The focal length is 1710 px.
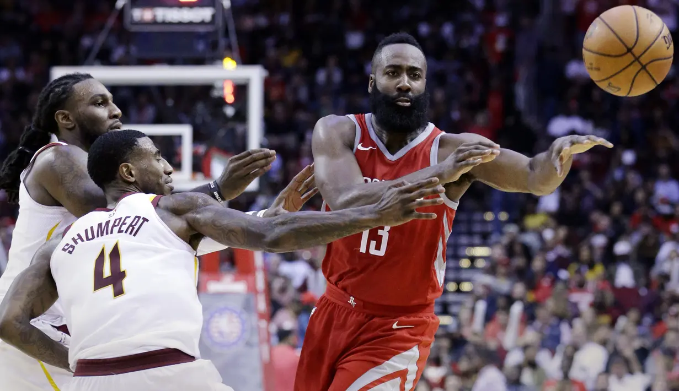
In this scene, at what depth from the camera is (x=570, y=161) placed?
873 centimetres

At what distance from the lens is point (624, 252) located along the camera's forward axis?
2748cm

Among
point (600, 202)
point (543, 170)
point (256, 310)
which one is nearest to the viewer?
point (543, 170)

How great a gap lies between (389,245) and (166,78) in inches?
455

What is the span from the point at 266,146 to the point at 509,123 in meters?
6.06

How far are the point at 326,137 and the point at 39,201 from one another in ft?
5.36

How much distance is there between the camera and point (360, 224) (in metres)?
7.26

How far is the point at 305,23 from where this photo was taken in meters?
39.3

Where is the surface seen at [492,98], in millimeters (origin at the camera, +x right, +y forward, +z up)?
(3152, 35187, 1990)

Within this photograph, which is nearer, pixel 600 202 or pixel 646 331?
pixel 646 331

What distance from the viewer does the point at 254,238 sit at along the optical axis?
24.6ft

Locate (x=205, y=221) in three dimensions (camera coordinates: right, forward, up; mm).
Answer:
(-584, 7457, -112)

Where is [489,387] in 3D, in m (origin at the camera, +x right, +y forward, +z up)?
(2.04, 23.23, -2.62)

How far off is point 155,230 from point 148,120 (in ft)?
45.1

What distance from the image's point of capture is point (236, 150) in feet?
68.3

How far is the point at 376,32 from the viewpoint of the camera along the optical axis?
127ft

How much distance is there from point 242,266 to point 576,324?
4964mm

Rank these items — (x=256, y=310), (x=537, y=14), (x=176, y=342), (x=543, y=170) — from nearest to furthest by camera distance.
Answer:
(x=176, y=342), (x=543, y=170), (x=256, y=310), (x=537, y=14)

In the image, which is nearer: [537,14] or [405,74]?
[405,74]

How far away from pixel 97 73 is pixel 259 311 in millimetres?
3702

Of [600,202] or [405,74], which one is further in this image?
[600,202]

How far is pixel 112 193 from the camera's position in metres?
8.05

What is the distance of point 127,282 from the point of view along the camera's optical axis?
23.5 ft
